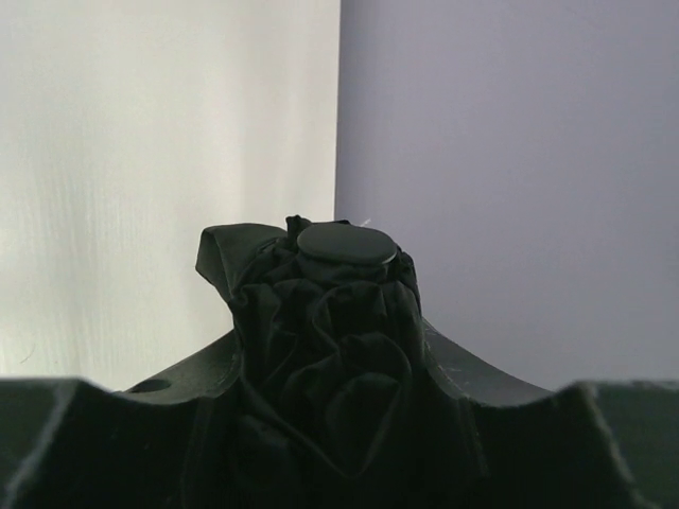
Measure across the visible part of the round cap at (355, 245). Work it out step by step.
True span: about 2.6 cm
Edge pixels: (298, 236), (396, 252)
Span in pixels = sqrt((396 - 298)^2 + (252 - 236)^2) = 99 px
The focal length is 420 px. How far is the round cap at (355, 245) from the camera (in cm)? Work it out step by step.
Distance from the camera = focal length * true span / span in pixels = 420 * 2.6 / 99 = 11.0 cm
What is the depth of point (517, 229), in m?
0.740
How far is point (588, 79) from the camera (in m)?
0.659
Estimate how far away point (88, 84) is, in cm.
31.7
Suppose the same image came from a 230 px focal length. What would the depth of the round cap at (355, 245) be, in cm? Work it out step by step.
Distance from the camera = focal length * true span / span in pixels = 230 * 2.6 / 99 = 6.0 cm
